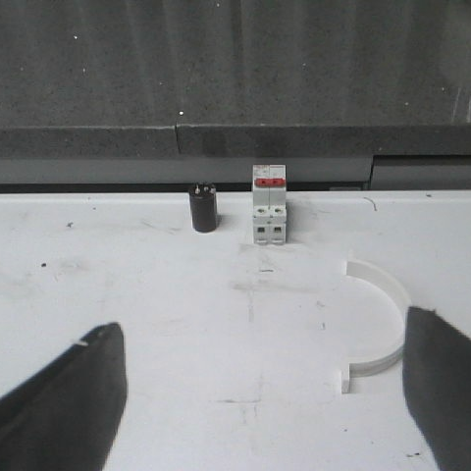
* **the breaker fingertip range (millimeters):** 392
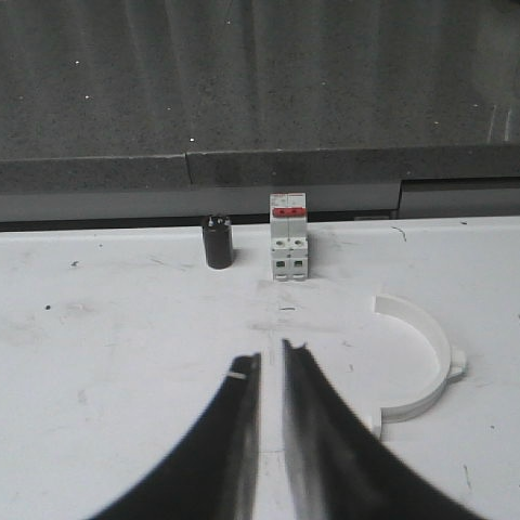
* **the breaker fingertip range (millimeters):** 400
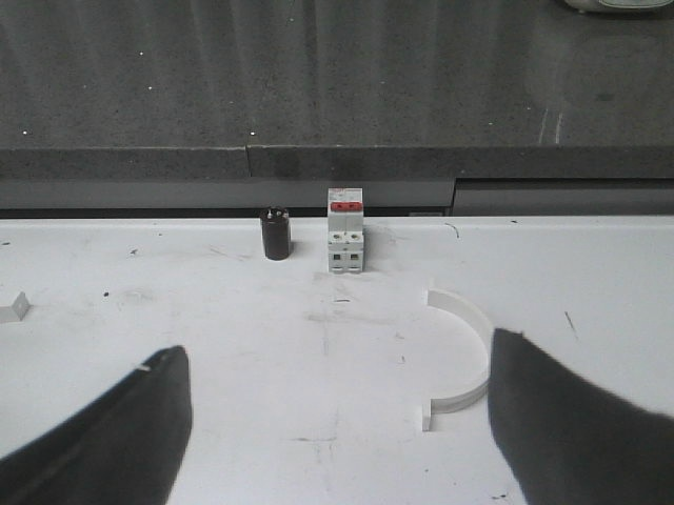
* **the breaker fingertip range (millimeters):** 400
